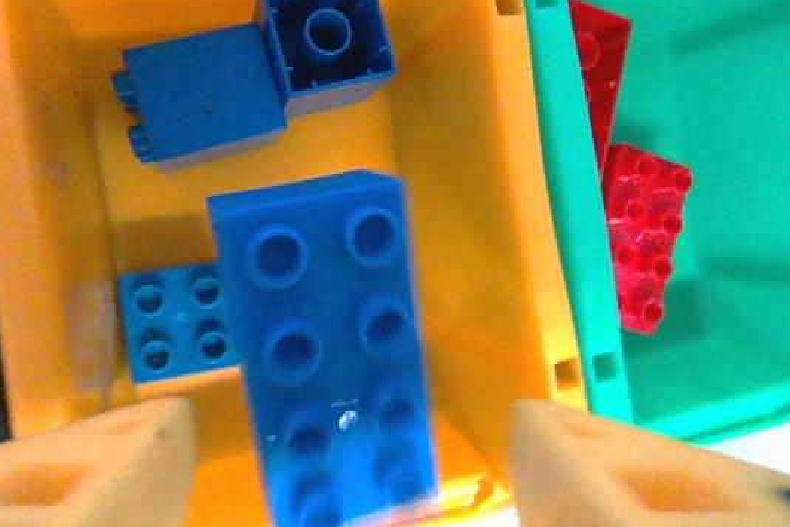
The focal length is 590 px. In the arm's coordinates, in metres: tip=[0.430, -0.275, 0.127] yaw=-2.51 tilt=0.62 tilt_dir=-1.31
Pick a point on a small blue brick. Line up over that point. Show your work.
Small blue brick: pixel (315, 254)
Going straight down, the gripper lands at: (339, 381)
Offset right in the image ≈ -0.005 m
Offset up in the image ≈ 0.022 m
Image right, in the arm's axes = (cos(yaw), sin(yaw)) = (cos(-2.51), sin(-2.51)) = (-0.807, -0.590)
Image up, in the arm's axes = (-sin(yaw), cos(yaw)) = (0.590, -0.807)
Move = offset right · image right + offset up · image up = -0.005 · (-0.807, -0.590) + 0.022 · (0.590, -0.807) = (0.017, -0.015) m
Target = tip + move = (0.430, -0.275) + (0.017, -0.015) = (0.447, -0.290) m
Length of the move = √(0.017² + (-0.015)²) = 0.023 m
Lined up to begin with (within 0.02 m)? 0.023 ≥ 0.02, so no
